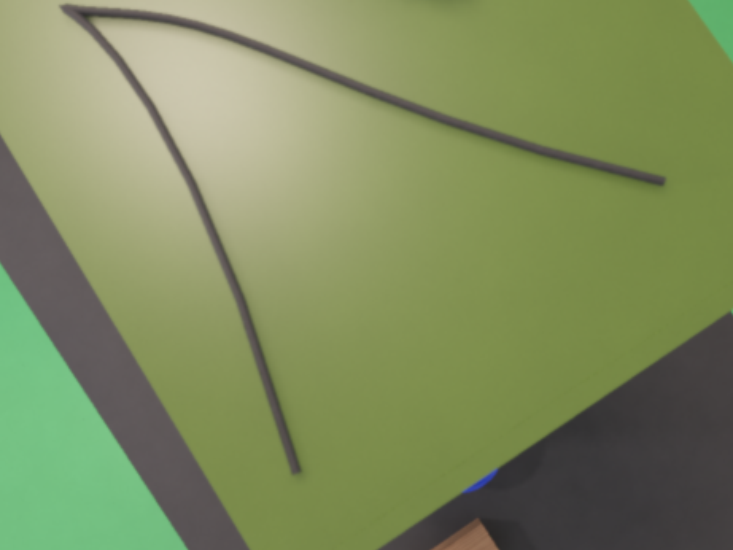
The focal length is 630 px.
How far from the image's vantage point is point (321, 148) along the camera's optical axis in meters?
0.216

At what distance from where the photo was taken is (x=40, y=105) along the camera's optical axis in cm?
22.2

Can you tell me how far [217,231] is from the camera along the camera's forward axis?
0.212 m

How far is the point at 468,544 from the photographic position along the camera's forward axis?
618 millimetres

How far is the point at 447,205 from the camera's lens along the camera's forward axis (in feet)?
0.695

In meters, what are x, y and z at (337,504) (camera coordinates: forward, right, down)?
(0.198, -0.009, 0.073)

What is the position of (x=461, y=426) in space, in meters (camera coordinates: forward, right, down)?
(0.200, 0.031, 0.049)

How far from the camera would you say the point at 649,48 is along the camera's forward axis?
217 millimetres

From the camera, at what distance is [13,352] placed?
5.234 ft

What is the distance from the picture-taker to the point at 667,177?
21.0 cm

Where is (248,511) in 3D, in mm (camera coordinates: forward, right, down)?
(199, -37, 75)

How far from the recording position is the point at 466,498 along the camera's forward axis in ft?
2.135
